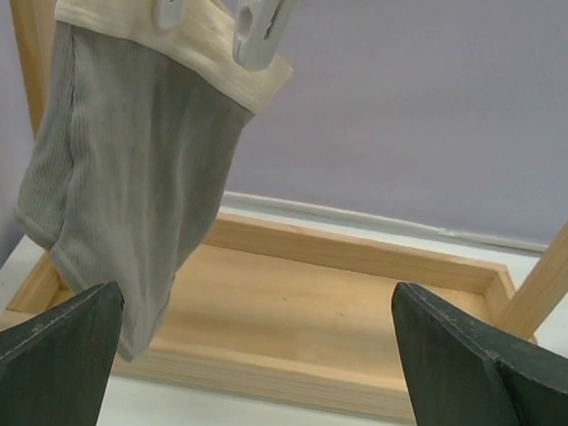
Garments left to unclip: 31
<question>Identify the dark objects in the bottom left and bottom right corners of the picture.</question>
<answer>Black gripper fingers</answer>
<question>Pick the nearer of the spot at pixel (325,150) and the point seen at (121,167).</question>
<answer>The point seen at (121,167)</answer>
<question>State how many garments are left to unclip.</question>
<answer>There are 31 garments left to unclip.</answer>
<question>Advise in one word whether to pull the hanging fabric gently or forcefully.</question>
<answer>Gently</answer>
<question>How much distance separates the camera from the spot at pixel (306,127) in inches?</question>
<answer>28.7 inches</answer>
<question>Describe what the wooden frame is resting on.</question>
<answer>The wooden frame is resting on a white surface.</answer>
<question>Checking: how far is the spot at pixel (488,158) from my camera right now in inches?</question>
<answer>29.5 inches</answer>
